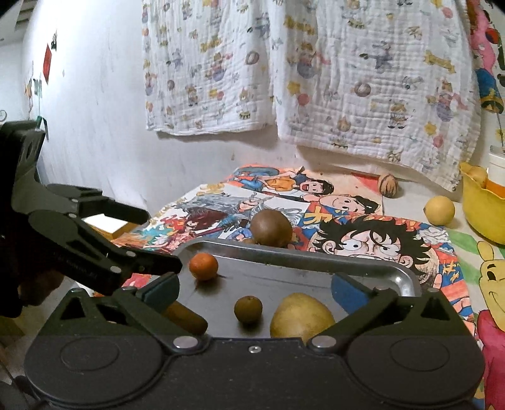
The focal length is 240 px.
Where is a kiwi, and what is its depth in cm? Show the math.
Pixel: (271, 229)
Opposite edges: (250, 224), (292, 231)
Apparent size = √((292 - 250)² + (231 - 224)²) = 43 px
True size ≈ 6.0 cm
Distance = focal length × true size / apparent size = 240 × 6.0 / 43 = 33.5 cm
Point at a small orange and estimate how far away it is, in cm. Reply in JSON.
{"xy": [204, 266], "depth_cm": 26.3}
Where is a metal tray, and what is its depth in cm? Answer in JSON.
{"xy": [284, 252], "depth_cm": 29.0}
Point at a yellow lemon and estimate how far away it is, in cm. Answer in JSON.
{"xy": [301, 317], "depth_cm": 16.3}
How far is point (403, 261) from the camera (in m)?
0.279
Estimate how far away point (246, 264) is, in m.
0.294
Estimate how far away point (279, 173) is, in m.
0.596
